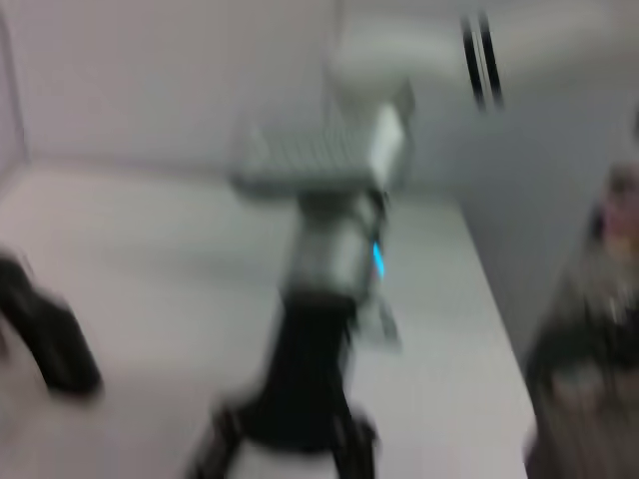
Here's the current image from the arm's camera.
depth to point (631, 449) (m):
1.32
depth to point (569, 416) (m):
1.38
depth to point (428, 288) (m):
0.65
